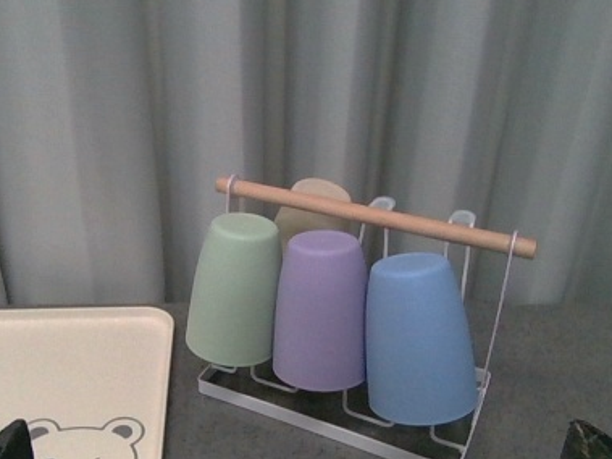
Check whether the distance from the camera to the point at (367, 412) exceeds 50 inches.
(a) Yes (b) No
b
What distance separates the point at (586, 194) from the camera?
(a) 27.3 inches (b) 16.8 inches (c) 6.3 inches (d) 10.3 inches
a
Which one's further back, the point at (120, 15) or the point at (590, 278)?
(a) the point at (590, 278) (b) the point at (120, 15)
a
Tell me whether the point at (52, 246) is closer to the camera than the point at (162, 456).
(a) No (b) Yes
a
